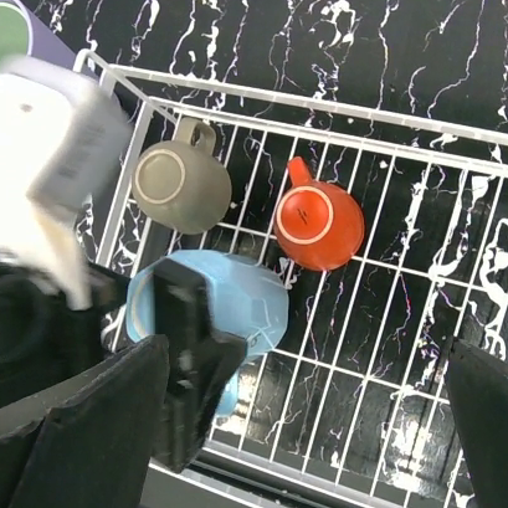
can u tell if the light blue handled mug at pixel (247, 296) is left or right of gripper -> Left.
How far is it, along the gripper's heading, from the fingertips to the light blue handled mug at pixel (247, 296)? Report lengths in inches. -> 4.2 in.
